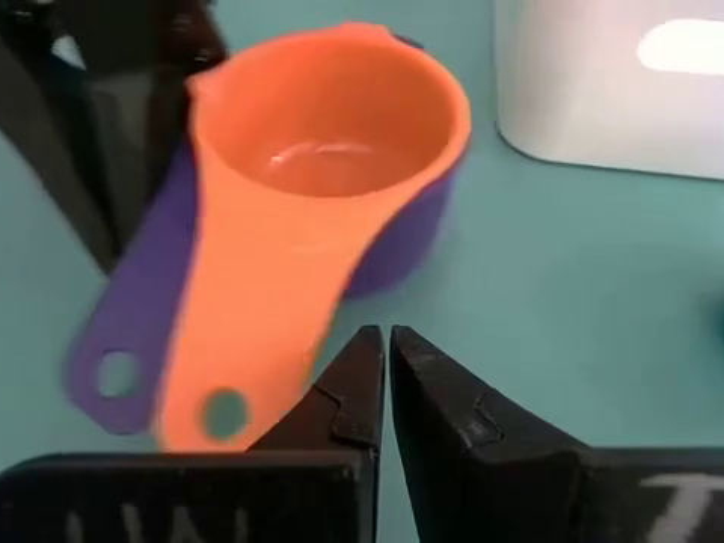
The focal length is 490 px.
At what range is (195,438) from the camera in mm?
108

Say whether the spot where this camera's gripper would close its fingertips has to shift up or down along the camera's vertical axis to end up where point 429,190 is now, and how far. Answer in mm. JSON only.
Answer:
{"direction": "up", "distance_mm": 40}

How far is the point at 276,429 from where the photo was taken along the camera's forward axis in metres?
0.063

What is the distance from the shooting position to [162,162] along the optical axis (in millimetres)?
135

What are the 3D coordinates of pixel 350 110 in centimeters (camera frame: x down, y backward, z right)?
(-5.5, -16.7, -0.4)

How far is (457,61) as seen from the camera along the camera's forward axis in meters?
0.260

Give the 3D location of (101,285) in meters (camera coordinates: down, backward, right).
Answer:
(0.005, -0.174, -0.094)

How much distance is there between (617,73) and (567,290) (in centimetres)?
7.7

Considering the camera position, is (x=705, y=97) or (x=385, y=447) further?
(x=705, y=97)

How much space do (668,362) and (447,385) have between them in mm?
122

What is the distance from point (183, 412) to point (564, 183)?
0.569 ft

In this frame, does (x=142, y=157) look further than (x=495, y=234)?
No

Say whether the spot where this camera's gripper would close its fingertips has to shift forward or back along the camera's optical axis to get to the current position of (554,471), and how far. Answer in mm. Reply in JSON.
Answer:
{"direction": "back", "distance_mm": 71}

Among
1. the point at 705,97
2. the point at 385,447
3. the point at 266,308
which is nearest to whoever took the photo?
the point at 266,308

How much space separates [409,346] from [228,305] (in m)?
0.048

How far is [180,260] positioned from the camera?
0.121 metres

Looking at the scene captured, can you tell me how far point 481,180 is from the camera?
0.682ft

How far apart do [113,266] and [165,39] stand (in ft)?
0.204

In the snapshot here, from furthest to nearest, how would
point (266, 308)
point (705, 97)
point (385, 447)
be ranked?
point (705, 97)
point (385, 447)
point (266, 308)

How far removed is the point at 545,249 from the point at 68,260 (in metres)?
0.179

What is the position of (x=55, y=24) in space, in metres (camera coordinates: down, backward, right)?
(-0.063, -0.123, -0.079)

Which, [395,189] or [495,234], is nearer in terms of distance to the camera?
[395,189]

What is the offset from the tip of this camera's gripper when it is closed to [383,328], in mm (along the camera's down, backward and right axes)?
(1, -58, -1)

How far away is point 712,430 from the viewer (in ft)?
0.488

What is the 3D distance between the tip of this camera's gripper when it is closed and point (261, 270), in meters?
0.038

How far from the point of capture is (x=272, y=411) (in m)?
0.108

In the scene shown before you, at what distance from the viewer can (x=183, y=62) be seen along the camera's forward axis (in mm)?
137
